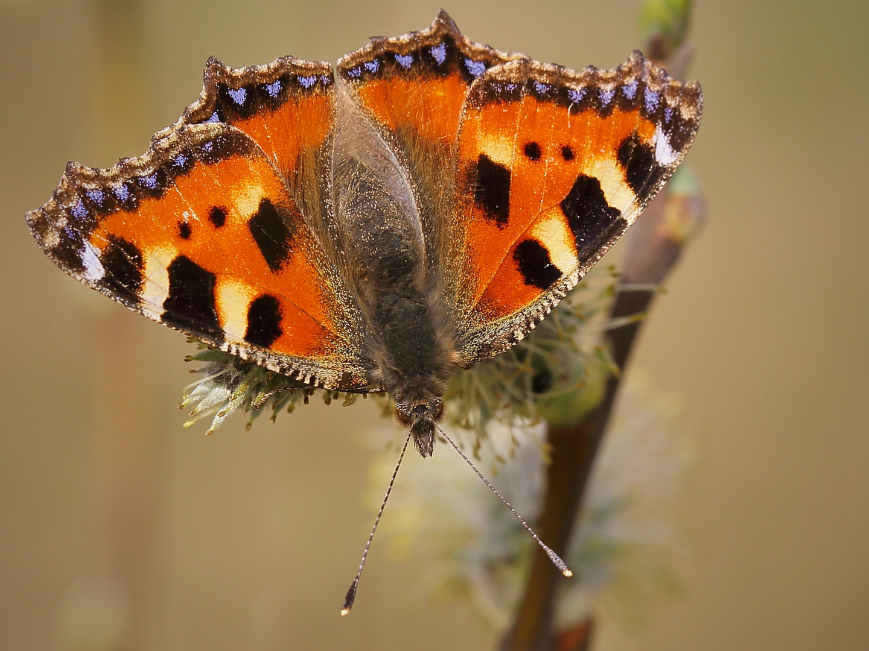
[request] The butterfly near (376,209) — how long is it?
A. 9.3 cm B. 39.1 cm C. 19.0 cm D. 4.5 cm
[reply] D
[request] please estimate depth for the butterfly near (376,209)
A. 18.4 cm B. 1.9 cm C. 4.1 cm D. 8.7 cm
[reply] D
